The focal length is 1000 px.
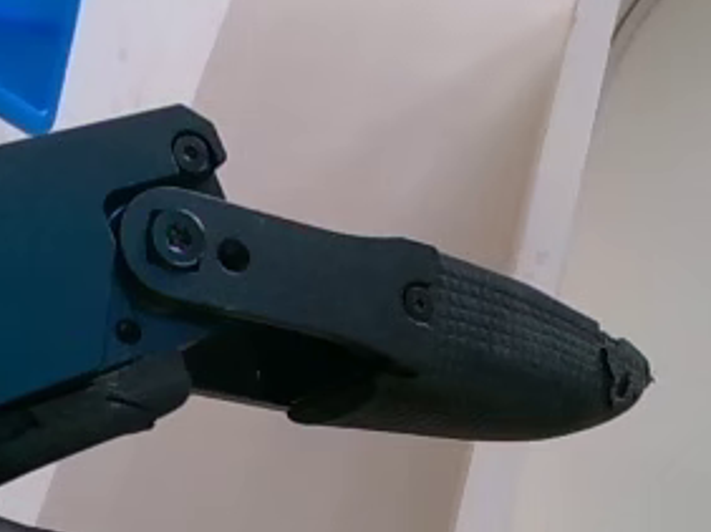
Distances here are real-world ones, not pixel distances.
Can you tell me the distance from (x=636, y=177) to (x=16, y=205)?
688 mm

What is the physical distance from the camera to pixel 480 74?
69.6 cm

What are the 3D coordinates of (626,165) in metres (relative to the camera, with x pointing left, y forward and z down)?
(-0.188, 0.733, -0.069)

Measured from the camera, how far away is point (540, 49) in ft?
2.312

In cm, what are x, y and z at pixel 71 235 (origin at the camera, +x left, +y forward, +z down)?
(2.4, 8.3, -0.3)

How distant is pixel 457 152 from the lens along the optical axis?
67.7 centimetres

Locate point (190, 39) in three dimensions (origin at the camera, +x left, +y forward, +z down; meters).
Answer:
(0.101, 0.608, -0.136)

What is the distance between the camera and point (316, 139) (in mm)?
675

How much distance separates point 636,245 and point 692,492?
6.79 inches

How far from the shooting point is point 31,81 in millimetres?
316

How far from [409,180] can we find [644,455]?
24.1 centimetres

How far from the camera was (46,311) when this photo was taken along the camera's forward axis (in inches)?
3.17

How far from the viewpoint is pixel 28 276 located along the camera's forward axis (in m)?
0.080

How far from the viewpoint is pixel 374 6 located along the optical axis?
71.0 centimetres

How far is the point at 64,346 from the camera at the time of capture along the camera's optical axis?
0.081 m
